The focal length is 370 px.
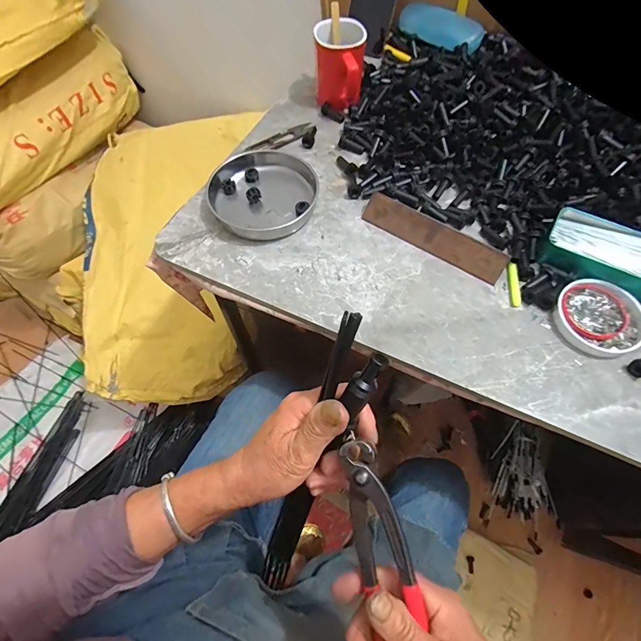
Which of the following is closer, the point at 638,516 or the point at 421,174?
the point at 421,174

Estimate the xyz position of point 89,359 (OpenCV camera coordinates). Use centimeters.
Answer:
(-57.7, 9.9, 91.6)

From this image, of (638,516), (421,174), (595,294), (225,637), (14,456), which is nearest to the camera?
(225,637)

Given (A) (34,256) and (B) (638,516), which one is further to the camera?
(A) (34,256)

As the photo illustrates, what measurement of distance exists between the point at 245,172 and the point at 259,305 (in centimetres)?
21.4

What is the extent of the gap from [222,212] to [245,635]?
1.537 ft

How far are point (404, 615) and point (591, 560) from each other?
1.13m

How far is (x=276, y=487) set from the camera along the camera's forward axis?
10.22 inches

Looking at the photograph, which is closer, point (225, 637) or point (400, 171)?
point (225, 637)

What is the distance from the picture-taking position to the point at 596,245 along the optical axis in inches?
17.77

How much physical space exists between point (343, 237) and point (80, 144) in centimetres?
93.7

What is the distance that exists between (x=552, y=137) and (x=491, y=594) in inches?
40.95

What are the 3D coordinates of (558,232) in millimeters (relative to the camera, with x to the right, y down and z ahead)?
(289, -106, 455)

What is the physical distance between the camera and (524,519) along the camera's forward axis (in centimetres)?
99.9

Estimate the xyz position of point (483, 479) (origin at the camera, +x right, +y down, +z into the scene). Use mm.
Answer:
(485, 475, 1079)

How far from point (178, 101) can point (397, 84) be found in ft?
3.29

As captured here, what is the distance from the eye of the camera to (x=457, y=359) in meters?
0.39

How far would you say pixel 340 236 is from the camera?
0.48 meters

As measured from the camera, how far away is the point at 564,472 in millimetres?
1016

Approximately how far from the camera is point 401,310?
0.42 m

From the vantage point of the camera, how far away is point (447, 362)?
0.39m

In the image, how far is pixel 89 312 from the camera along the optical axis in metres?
0.93

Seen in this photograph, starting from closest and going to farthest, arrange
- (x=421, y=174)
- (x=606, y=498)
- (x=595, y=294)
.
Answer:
(x=595, y=294) → (x=421, y=174) → (x=606, y=498)
